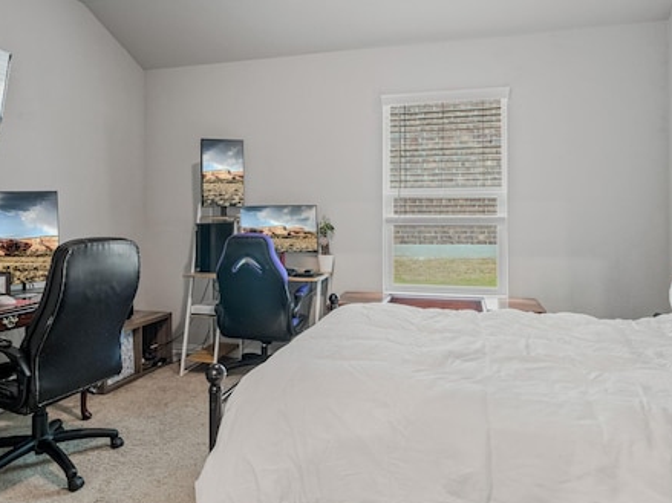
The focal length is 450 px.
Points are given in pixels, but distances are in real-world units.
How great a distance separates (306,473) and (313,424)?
13 centimetres

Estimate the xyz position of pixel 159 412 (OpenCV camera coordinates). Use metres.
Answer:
(-1.10, 1.00, 2.98)

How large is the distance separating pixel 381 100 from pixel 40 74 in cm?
251

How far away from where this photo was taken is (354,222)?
3795 mm

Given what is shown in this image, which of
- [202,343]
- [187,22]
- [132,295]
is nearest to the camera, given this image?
[132,295]

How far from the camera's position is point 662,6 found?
2.85 m

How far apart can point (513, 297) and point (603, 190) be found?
3.42 feet

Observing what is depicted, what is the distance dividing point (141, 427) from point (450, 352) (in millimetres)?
2019

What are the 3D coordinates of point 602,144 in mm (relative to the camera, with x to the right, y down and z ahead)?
(1978, -797, 3160)

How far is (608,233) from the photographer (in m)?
3.20

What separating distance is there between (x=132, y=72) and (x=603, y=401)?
4.36m

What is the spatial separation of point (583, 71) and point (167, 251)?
3.83 meters

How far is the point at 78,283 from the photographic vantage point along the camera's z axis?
2.06 meters

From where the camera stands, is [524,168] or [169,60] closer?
[524,168]

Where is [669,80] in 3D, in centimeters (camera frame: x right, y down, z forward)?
(237, -121, 296)

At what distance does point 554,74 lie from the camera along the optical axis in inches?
127

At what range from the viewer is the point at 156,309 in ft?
14.3

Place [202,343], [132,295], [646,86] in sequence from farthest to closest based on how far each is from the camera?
[202,343]
[646,86]
[132,295]

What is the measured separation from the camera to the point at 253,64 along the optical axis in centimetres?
394

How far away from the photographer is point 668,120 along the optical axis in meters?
3.01

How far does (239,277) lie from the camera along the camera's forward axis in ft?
10.0

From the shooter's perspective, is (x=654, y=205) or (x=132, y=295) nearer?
(x=132, y=295)
